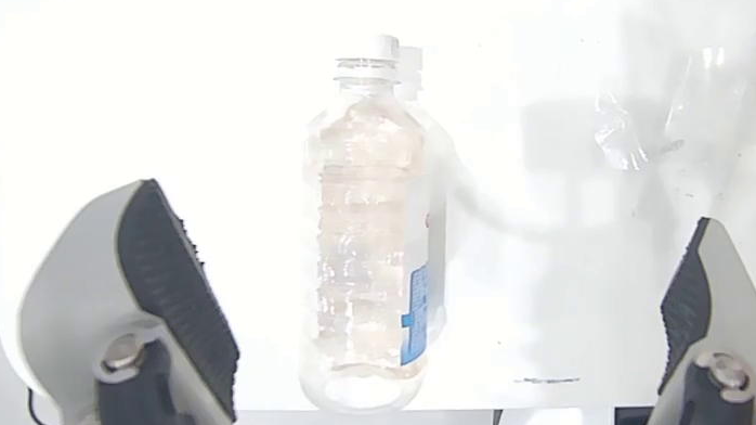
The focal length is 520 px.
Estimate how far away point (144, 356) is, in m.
0.083
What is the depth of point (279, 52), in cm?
28.3
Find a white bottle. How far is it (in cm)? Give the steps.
Pixel: (366, 151)
Opposite edges: (363, 410), (369, 39)
Size in the image = sqrt((369 - 363)**2 + (410 - 39)**2) = 371 px
Actual size ~ 17.8 cm
Depth = focal length * actual size / size in the image = 520 * 17.8 / 371 = 24.9 cm
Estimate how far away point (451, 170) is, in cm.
28.5
